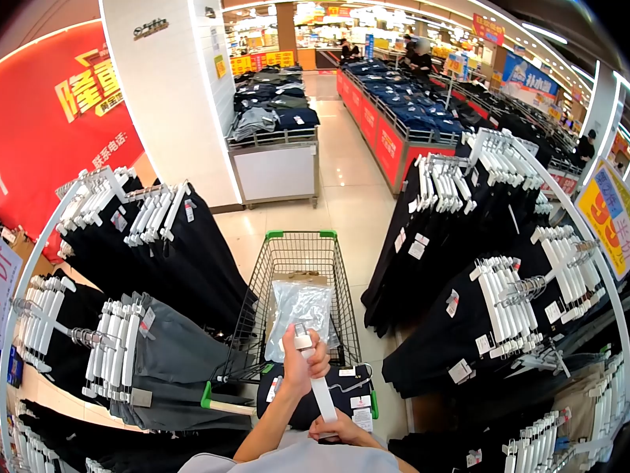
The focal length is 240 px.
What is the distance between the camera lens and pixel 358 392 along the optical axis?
22.20 inches

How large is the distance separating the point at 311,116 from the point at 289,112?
19.3 centimetres

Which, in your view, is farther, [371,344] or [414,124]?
[414,124]

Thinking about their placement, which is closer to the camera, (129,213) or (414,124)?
(129,213)

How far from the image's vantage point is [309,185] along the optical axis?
2.164m

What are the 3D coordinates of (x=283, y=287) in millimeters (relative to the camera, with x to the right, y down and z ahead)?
(-167, 275, 1275)

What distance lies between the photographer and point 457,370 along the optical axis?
59.8cm

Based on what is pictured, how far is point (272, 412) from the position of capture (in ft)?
1.155

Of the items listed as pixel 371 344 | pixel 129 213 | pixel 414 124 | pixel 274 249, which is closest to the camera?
pixel 129 213

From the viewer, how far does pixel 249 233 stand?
231.1 centimetres

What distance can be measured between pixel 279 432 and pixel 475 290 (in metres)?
0.650

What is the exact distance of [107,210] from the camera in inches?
24.99

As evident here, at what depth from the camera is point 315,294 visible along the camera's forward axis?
128.2cm

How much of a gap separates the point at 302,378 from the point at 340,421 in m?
0.144

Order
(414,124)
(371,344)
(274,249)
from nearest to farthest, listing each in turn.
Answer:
(274,249) < (371,344) < (414,124)

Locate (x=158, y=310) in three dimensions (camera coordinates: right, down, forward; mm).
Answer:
(-491, 227, 614)

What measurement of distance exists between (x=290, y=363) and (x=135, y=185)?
0.895 meters

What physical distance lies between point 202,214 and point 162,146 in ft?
4.379

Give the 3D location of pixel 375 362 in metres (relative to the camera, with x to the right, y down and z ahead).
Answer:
(0.448, 0.888, 1.518)

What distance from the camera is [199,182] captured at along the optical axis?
213.8 centimetres

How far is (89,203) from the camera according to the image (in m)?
0.601

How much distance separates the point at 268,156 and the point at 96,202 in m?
1.492

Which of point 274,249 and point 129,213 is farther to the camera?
point 274,249
